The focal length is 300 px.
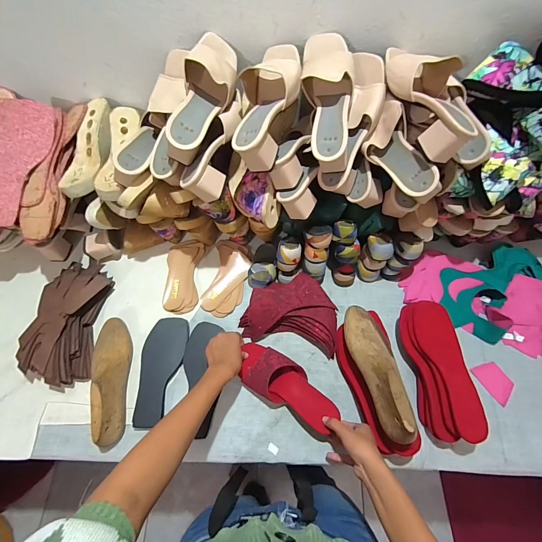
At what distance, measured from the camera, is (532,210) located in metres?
0.572

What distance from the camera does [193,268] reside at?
71.6 centimetres

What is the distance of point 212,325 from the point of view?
663mm

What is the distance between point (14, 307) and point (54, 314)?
0.150 meters

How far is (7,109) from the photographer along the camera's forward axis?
60.2 centimetres

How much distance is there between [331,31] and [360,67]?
8.1 centimetres

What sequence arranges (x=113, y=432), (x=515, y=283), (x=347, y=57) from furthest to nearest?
(x=515, y=283), (x=113, y=432), (x=347, y=57)

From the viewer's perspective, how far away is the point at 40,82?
635mm

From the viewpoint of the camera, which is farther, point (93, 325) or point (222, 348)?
point (93, 325)

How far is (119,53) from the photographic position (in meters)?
0.569

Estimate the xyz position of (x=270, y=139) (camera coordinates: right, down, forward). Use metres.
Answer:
(-0.001, -0.207, 0.479)

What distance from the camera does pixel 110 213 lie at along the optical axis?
25.53 inches

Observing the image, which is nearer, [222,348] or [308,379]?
[222,348]

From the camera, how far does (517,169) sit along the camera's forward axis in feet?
1.656

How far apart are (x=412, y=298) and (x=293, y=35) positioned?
566 mm

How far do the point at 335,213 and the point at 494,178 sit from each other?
0.274 meters

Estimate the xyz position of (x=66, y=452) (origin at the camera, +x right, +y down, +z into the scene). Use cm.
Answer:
(-38.6, 34.1, 57.1)

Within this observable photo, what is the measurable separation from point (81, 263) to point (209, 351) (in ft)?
1.425

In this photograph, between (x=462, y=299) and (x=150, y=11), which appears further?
(x=462, y=299)

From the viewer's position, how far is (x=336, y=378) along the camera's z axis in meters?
0.615

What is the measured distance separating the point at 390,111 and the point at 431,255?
0.352 metres

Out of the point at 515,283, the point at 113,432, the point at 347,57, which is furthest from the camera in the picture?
the point at 515,283

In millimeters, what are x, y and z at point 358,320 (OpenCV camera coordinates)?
(170, 96, 592)
